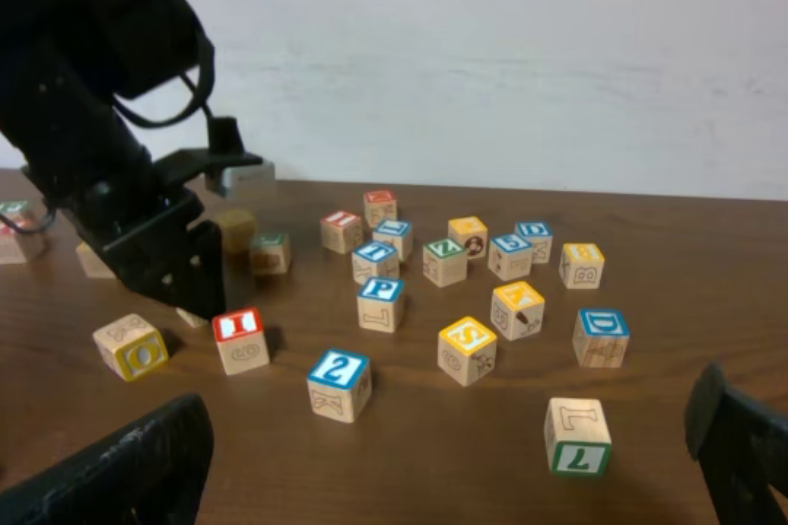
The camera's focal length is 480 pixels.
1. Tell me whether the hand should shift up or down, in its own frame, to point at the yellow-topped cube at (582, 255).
down
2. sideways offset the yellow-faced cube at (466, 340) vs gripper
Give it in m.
right: 0.014
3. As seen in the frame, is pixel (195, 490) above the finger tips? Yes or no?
No
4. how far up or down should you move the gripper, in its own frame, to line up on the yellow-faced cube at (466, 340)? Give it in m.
down: 0.106
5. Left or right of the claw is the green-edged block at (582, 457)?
right
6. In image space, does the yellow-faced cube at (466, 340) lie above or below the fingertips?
Above
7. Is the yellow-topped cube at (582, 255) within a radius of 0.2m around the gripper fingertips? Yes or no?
No
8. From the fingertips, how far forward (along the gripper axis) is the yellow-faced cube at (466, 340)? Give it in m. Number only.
0.190
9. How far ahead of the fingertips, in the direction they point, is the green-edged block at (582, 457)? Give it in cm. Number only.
11.7
